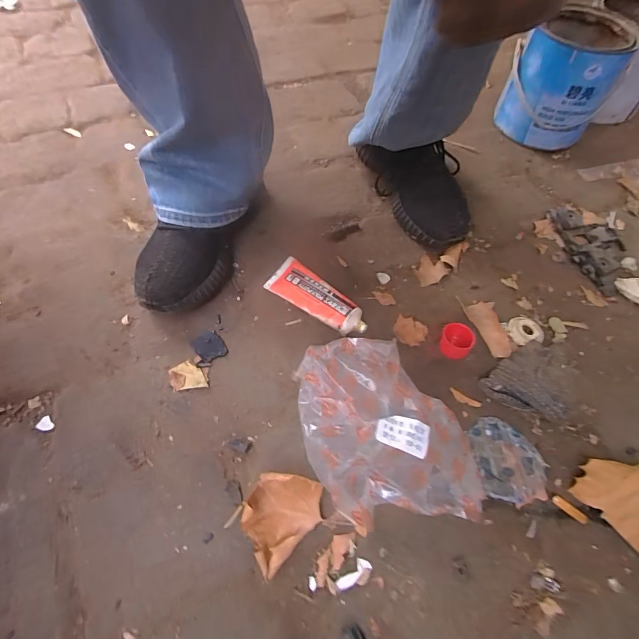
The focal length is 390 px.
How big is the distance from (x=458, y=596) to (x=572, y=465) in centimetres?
17.0

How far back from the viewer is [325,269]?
0.521 meters

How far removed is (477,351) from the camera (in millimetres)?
459

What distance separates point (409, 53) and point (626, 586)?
54.0 cm

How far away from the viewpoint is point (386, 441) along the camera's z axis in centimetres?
32.9

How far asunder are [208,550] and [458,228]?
0.466m

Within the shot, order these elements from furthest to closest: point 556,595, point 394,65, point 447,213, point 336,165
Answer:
point 336,165 → point 447,213 → point 394,65 → point 556,595

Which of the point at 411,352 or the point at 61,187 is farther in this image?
the point at 61,187

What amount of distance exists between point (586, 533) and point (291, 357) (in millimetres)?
334

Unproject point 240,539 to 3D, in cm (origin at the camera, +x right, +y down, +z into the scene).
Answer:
(-7.1, 19.8, 34.8)

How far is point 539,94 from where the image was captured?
60.9 cm

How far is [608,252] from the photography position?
0.522m

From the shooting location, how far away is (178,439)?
1.285 feet

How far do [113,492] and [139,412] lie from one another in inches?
3.09

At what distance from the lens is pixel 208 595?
32.5 centimetres

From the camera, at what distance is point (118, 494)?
364mm

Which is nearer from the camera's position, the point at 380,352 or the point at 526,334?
the point at 380,352

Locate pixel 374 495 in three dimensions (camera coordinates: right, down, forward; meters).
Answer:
(0.050, 0.161, 0.354)

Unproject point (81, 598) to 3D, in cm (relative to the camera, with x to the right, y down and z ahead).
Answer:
(-19.9, 23.2, 32.3)

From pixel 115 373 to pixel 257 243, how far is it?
241 mm

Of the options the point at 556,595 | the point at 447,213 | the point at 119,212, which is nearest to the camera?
the point at 556,595

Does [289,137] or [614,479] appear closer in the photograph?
[614,479]

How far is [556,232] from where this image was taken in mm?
559
